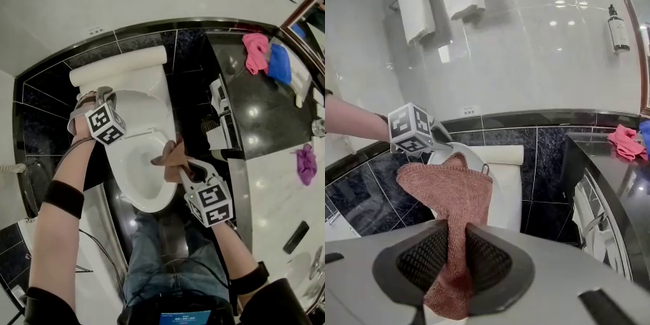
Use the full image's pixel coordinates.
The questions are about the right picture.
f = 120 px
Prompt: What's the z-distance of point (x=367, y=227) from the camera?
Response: 0.380 m

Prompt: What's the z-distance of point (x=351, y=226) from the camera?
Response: 0.301 m

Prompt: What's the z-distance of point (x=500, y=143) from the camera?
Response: 0.561 m

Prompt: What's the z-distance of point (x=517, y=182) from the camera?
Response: 0.518 m

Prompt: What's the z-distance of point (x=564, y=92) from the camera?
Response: 0.397 m

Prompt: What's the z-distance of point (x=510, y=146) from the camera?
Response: 0.516 m

